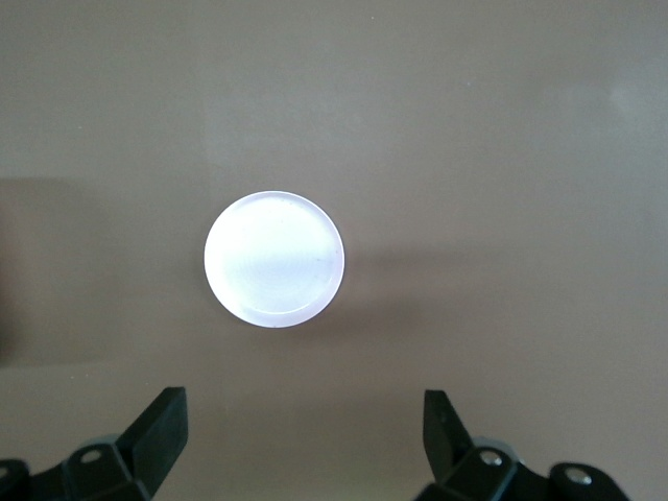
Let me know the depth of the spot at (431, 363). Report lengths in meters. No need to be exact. About 0.59 meters.
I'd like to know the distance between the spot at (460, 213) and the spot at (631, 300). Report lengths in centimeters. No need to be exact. About 29 centimeters.
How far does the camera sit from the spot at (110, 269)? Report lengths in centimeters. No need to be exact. About 55 centimeters.
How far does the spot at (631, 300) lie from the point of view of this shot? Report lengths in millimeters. About 589 millimeters.
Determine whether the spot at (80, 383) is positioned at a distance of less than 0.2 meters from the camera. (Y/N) N.
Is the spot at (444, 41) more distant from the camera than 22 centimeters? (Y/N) Y.
